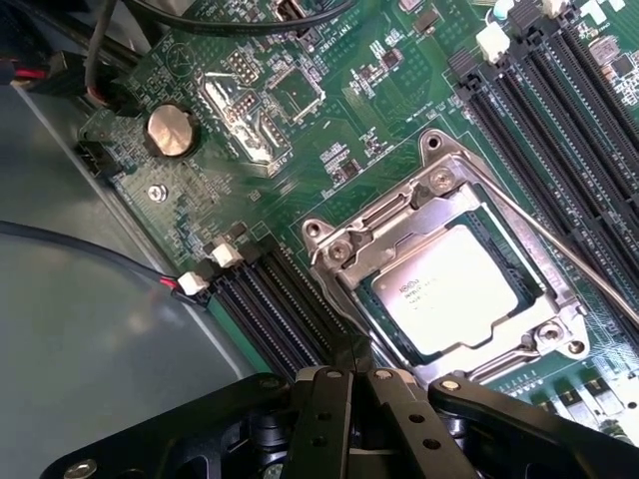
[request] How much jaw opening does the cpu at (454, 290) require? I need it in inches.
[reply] 1.7 in
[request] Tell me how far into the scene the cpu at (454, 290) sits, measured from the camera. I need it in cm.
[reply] 14.6 cm
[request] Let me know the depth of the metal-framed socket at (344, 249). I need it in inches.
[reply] 6.0 in
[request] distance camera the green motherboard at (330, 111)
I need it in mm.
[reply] 148 mm
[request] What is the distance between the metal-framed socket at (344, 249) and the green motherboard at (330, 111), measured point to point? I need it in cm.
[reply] 5.3 cm
